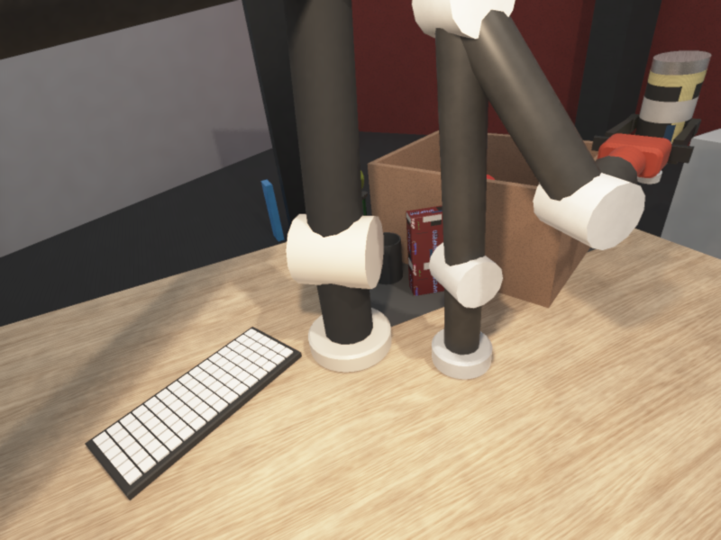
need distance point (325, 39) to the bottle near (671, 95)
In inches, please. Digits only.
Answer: 17.4
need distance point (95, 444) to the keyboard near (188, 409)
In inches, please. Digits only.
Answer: 5.0
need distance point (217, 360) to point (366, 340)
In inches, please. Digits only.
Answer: 10.0
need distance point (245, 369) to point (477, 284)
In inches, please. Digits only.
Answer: 15.3
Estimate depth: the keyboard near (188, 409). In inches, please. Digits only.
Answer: 23.8
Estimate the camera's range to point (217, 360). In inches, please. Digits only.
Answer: 27.3
